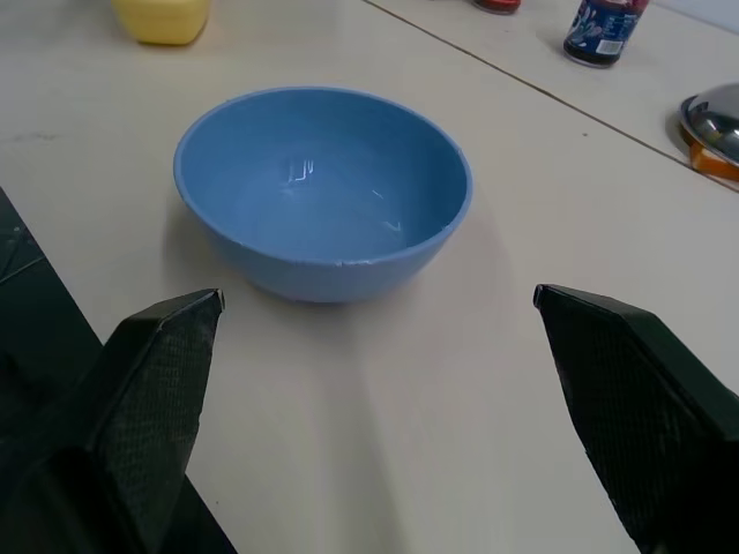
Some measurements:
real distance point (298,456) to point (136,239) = 14.8 cm
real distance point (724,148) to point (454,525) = 36.7 cm
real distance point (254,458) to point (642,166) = 35.1 cm
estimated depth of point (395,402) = 19.7 cm
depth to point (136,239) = 24.3 cm
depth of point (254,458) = 17.3 cm
